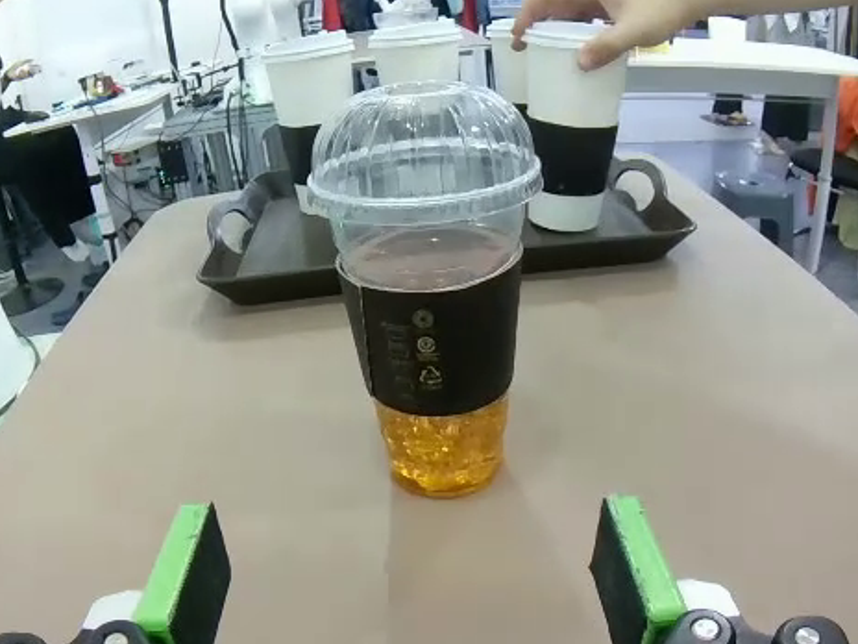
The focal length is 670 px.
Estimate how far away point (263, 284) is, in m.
0.479
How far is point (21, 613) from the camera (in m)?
0.249
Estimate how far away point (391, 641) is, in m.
0.237
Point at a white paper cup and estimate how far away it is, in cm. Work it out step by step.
Pixel: (420, 52)
Edge pixels: (372, 54), (459, 49)
Size in the image = sqrt((459 - 372)^2 + (54 - 49)^2) = 87 px
Physical size: about 8.0 cm
Distance = focal length * physical size / size in the image = 670 * 8.0 / 87 = 61.6 cm
